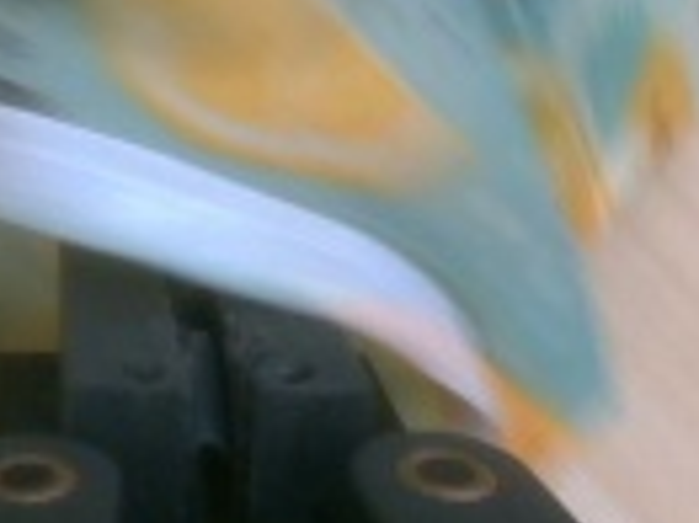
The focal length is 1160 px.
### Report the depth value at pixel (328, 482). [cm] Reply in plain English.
Relative to the camera, pixel (328, 482) sits at a depth of 8.1 cm.

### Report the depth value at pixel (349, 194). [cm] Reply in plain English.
Relative to the camera, pixel (349, 194) sits at a depth of 13.1 cm.

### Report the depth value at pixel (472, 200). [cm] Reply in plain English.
Relative to the camera, pixel (472, 200) sits at a depth of 14.7 cm.

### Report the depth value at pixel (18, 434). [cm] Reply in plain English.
Relative to the camera, pixel (18, 434) sits at a depth of 8.1 cm.

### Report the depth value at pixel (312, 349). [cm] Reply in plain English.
Relative to the camera, pixel (312, 349) sits at a depth of 8.6 cm.

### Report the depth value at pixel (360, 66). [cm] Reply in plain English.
Relative to the camera, pixel (360, 66) sits at a depth of 14.0 cm.

